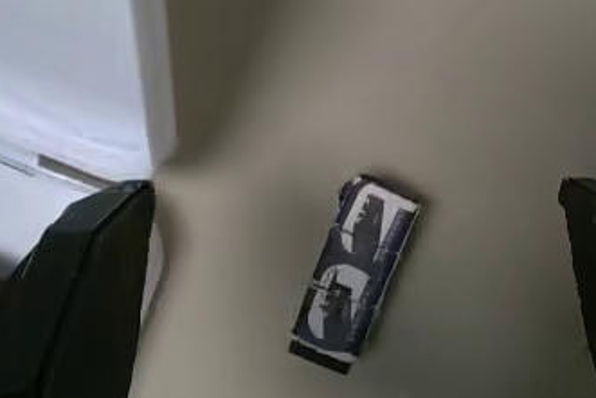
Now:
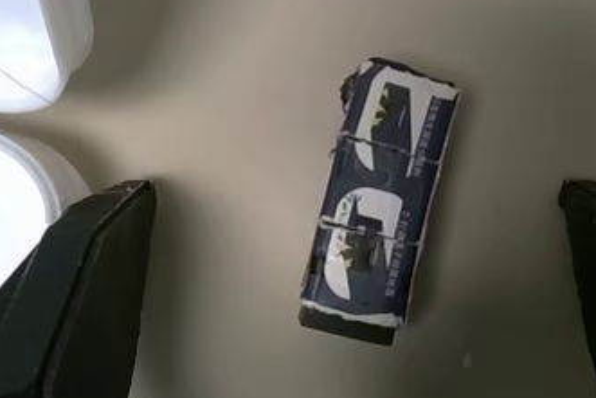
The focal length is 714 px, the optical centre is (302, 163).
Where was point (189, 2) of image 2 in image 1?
[246, 117]
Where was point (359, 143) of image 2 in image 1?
[344, 233]
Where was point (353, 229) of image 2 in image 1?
[332, 291]
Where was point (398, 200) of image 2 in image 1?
[365, 276]
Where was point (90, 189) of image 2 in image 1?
[161, 237]
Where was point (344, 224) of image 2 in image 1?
[326, 287]
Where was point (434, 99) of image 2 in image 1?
[400, 210]
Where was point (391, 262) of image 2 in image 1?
[354, 318]
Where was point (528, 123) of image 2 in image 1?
[470, 232]
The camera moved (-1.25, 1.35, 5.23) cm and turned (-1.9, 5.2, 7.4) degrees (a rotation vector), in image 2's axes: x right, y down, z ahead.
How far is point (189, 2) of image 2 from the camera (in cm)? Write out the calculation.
Same point in image 1: (246, 117)
Lens distortion: small
With the camera's turn undone = (246, 117) rotated by (1.9, -5.2, -7.4) degrees = (173, 104)
Parallax in y = 104 - 2 = 102 px
Pixels from centre = 104 - 163 = -59 px
Depth = (focal length · move down - pixels from centre · move ahead) / parallax = (714 · 1.35 - (-59) · 5.23) / 102 = (963.9 - (-308.57)) / 102 = 1272.47 / 102 = 12.5 cm
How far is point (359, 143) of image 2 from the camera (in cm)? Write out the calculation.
Same point in image 1: (344, 233)
Lens distortion: small
With the camera's turn undone = (344, 233) rotated by (1.9, -5.2, -7.4) degrees = (286, 207)
Parallax in x = 286 - 359 = -73 px
Pixels from centre = 286 - 302 = -16 px
Depth = (focal length · move right - pixels from centre · move ahead) / parallax = (714 · (-1.25) - (-16) · 5.23) / (-73) = (-892.5 - (-83.68)) / (-73) = -808.82 / (-73) = 11.1 cm
